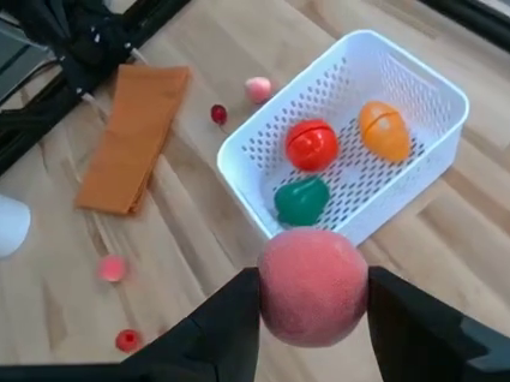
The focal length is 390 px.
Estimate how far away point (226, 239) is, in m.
0.45
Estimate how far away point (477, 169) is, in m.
0.37
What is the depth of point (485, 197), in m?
0.36
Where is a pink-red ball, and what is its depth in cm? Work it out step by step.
Location: (312, 288)
Endpoints: (313, 228), (313, 347)
Span in the image = 347 - 228 = 119 px
Physical span: about 3.1 cm
Distance from the camera = focal length * physical span / span in the image = 390 * 3.1 / 119 = 10.2 cm
